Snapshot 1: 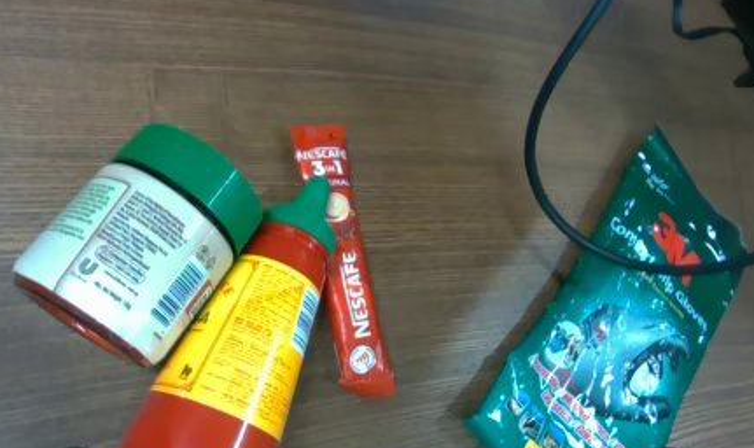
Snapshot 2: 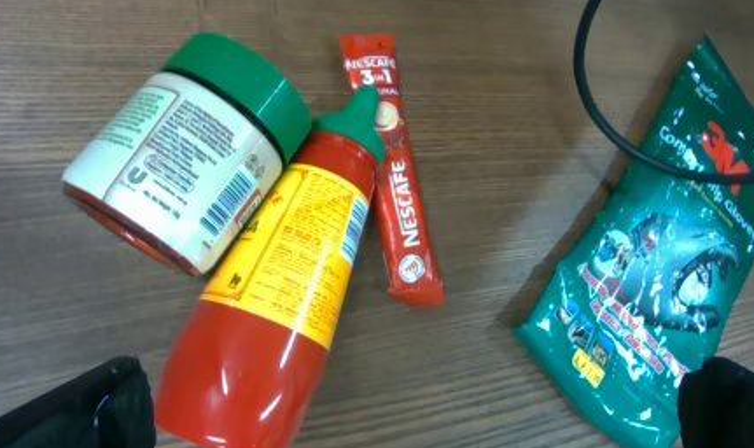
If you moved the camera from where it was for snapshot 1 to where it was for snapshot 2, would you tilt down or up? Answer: down
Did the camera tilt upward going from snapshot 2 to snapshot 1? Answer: yes
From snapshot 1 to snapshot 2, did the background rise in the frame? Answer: yes
